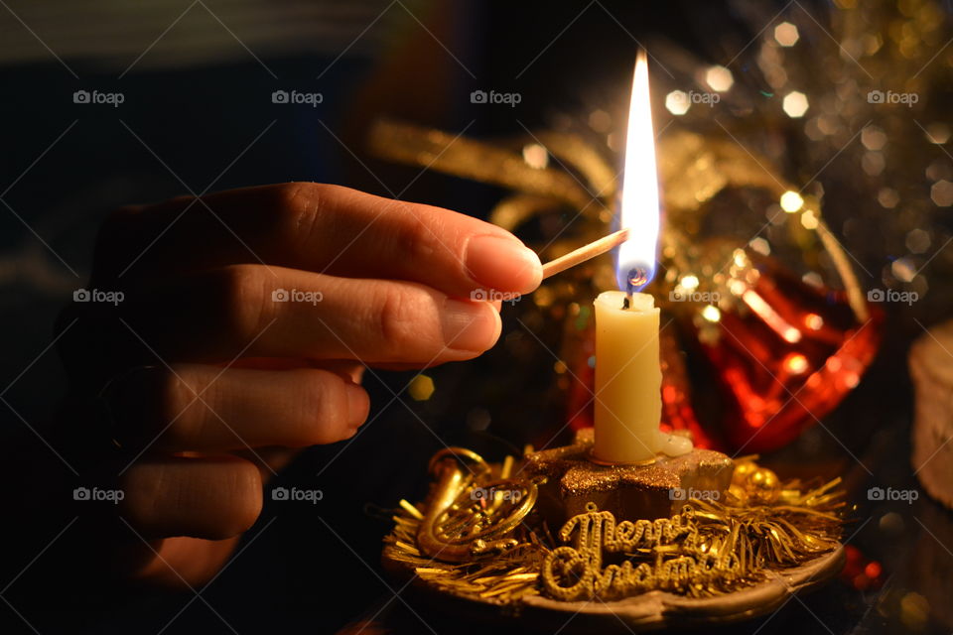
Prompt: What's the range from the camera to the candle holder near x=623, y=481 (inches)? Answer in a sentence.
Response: It's about 9.8 in away.

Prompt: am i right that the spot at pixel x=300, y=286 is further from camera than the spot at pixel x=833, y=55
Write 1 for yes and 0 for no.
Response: 0

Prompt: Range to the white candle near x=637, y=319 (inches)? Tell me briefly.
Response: Somewhere near 9.8 in.

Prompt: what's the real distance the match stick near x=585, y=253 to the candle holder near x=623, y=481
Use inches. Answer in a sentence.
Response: My estimate is 1.9 in.

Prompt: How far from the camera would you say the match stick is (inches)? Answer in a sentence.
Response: The camera is 9.9 in from the match stick.

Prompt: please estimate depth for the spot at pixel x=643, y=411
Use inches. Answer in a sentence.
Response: It's roughly 10.0 in from the lens.

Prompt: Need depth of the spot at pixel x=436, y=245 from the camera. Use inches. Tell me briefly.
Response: 10.5 in from the camera.

